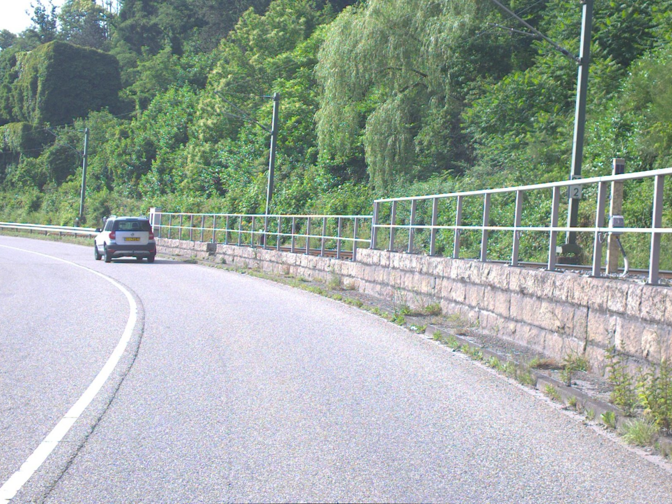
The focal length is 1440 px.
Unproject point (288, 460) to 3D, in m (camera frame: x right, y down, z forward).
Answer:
(-0.31, 1.35, 9.38)

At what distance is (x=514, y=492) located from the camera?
8.21 meters

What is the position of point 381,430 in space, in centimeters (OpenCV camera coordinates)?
(34, 132, 1074)

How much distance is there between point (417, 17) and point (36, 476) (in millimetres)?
56442

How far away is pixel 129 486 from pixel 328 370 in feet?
22.8

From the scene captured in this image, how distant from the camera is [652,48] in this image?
53.0 meters

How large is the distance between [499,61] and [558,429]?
48784mm

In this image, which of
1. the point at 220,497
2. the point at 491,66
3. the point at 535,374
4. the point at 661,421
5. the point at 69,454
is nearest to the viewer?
the point at 220,497

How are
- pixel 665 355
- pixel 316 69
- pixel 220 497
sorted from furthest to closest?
1. pixel 316 69
2. pixel 665 355
3. pixel 220 497

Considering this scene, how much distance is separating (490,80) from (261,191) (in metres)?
22.1

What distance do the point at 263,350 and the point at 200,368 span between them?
2.52m

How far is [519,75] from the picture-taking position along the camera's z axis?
59636 millimetres

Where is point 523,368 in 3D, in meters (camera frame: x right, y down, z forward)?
(1.90, 1.18, 14.56)

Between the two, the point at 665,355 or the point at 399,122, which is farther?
the point at 399,122

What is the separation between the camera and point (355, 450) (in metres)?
9.73

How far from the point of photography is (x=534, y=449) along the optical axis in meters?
9.89

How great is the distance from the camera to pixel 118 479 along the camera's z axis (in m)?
8.55

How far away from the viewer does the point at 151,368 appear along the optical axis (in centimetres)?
1506

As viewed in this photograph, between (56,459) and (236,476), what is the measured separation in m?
1.34

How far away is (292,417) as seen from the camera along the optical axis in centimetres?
1140

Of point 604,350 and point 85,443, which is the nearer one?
point 85,443

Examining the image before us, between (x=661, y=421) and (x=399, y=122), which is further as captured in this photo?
(x=399, y=122)

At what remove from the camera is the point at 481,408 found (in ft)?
39.6
